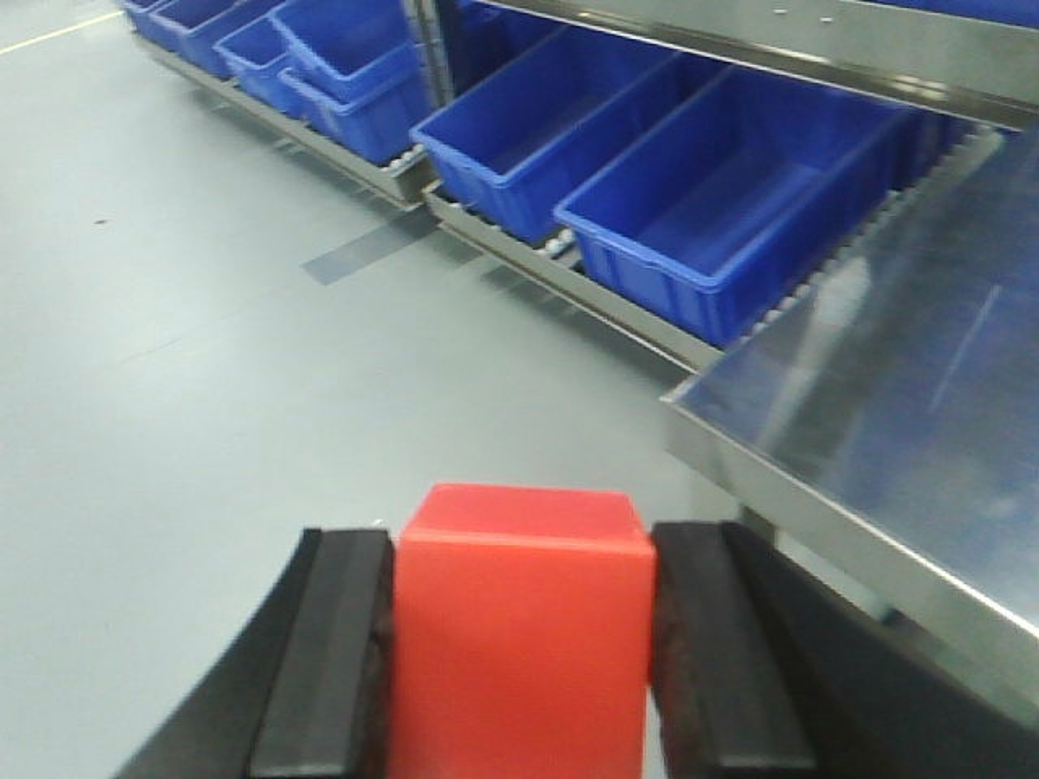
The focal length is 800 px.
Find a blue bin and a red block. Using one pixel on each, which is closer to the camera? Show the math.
Blue bin: at (726, 203), depth ≈ 141.5 cm
Red block: at (525, 585), depth ≈ 10.5 cm
Depths: 10.5 < 141.5
Answer: red block
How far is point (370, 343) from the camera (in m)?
1.668
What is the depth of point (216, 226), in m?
2.121
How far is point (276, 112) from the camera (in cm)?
210.6
